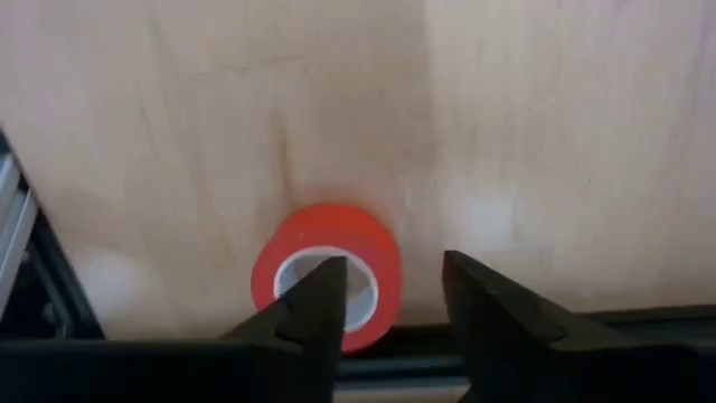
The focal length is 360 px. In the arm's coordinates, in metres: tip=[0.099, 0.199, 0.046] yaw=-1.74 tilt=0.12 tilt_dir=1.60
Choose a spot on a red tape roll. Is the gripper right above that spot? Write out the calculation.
Red tape roll: at (333, 228)
Where the gripper would land: (397, 205)
Gap right in the image ≈ -0.023 m
Gap up in the image ≈ -0.002 m
Image right, in the arm's axes = (cos(yaw), sin(yaw)) = (cos(-1.74), sin(-1.74)) = (-0.168, -0.986)
Image up, in the arm's axes = (-sin(yaw), cos(yaw)) = (0.986, -0.168)
Move = gap right × image right + gap up × image up = -0.023 × (-0.168, -0.986) + (-0.002) × (0.986, -0.168) = (0.002, 0.023) m
Goal = tip + move = (0.099, 0.199) + (0.002, 0.023) = (0.101, 0.222) m
Distance to move = √(0.002² + 0.023²) = 0.023 m
Lined up (within 0.02 m)? 0.023 ≥ 0.02, so no
